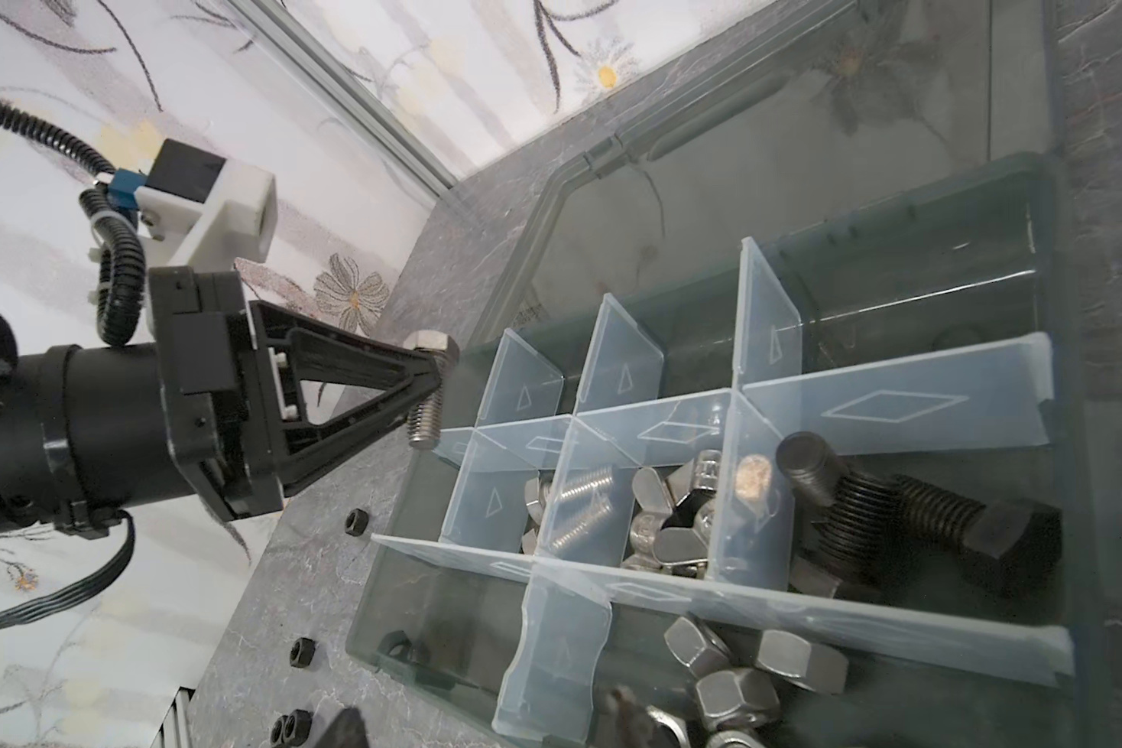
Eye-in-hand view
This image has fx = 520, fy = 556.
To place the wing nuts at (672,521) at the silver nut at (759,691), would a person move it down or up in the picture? down
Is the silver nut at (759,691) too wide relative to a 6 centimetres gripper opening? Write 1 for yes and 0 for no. 0
